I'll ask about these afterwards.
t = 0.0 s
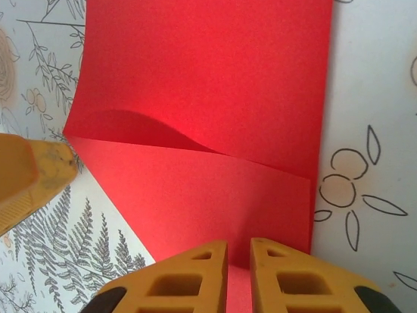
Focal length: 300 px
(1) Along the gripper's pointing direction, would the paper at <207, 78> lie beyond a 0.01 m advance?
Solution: yep
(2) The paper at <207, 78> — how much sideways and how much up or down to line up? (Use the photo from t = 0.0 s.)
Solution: Slide 0.010 m left and 0.049 m up.
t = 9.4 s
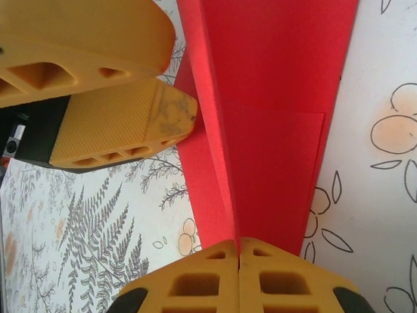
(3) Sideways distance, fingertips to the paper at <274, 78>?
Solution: Estimate: 0.012 m right.
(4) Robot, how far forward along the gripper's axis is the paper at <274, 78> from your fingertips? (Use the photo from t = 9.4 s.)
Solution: 0.037 m forward.
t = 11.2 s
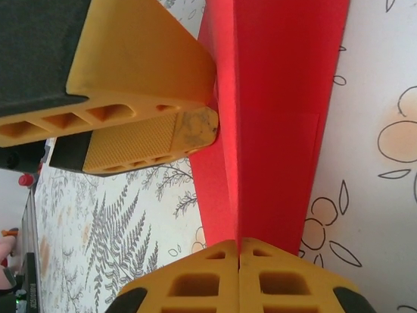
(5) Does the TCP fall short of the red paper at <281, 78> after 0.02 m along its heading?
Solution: yep
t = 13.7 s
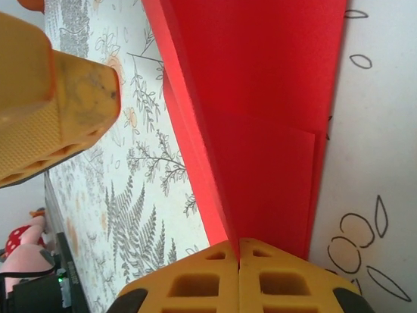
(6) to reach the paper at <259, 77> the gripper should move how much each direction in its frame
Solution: Shift 0.006 m right, 0.051 m up and 0.018 m forward.
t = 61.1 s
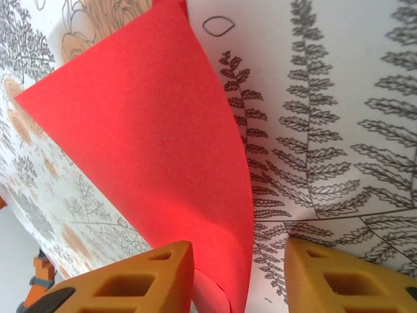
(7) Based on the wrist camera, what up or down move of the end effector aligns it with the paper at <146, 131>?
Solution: Move 0.034 m up.
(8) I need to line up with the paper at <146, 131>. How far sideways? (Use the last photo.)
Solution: Should be 0.029 m left.
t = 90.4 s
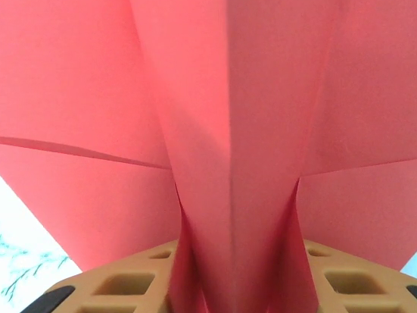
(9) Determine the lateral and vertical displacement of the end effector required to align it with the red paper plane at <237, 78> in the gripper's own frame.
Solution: The offset is 0.001 m left and 0.058 m up.
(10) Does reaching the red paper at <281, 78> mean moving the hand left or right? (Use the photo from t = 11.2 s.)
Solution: It's right for the red paper at <281, 78>.
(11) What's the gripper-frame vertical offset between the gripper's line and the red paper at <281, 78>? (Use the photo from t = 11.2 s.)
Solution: Move 0.047 m up.
